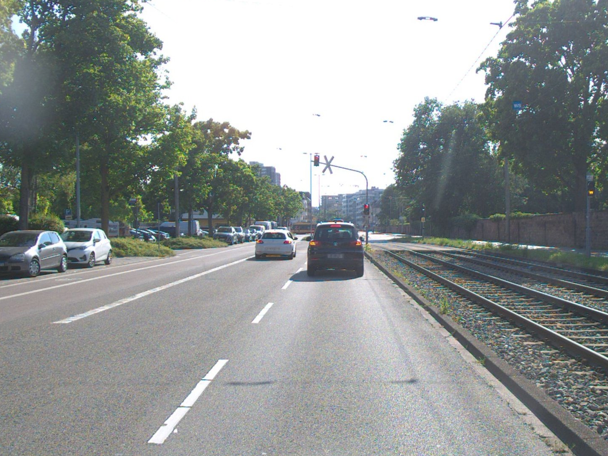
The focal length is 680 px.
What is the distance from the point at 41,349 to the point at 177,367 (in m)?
2.09

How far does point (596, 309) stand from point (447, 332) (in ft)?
14.2

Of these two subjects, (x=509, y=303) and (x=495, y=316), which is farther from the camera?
(x=509, y=303)

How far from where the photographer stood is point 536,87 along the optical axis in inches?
1502

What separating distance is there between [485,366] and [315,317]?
4.30m

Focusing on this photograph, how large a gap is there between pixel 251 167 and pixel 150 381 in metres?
67.7

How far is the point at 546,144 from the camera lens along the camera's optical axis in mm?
41843

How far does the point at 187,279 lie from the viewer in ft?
63.7

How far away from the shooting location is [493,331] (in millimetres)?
9755

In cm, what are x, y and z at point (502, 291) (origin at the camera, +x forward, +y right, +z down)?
(1650, 488, 148)

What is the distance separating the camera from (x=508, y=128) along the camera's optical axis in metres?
40.3

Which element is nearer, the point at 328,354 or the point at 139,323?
the point at 328,354

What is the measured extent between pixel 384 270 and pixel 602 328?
14225 millimetres

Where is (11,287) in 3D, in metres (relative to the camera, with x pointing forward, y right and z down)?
(19.17, -8.00, 1.57)

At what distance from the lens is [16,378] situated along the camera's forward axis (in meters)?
6.90

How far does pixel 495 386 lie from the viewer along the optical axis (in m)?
6.47

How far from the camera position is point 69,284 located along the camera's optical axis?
1946 cm

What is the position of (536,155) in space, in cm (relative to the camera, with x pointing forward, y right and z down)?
(3801, 1321, -395)

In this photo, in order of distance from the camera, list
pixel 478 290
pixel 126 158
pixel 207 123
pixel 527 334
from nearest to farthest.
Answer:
pixel 527 334, pixel 478 290, pixel 126 158, pixel 207 123

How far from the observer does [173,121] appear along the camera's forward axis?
131 feet

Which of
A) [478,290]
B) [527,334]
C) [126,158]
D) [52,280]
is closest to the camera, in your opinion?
[527,334]

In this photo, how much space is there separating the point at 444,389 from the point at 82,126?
27.2 metres

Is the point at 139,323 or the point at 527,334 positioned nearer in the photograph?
the point at 527,334
